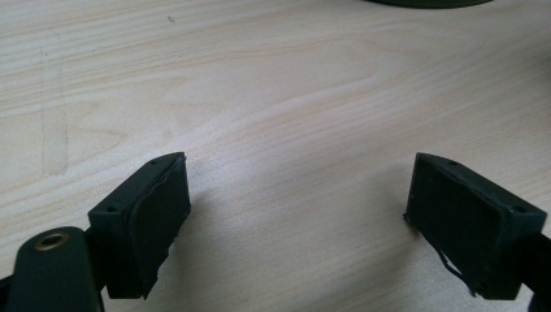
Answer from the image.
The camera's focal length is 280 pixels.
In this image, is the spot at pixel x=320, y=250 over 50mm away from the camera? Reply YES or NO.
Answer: YES.
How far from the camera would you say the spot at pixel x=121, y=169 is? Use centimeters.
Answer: About 11cm.
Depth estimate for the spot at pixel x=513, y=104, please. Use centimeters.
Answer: About 13cm.
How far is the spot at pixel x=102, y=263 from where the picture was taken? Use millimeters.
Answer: About 61mm.
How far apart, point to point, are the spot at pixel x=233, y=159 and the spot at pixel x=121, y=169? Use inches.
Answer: About 2in.
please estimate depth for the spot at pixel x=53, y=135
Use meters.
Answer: About 0.12m.
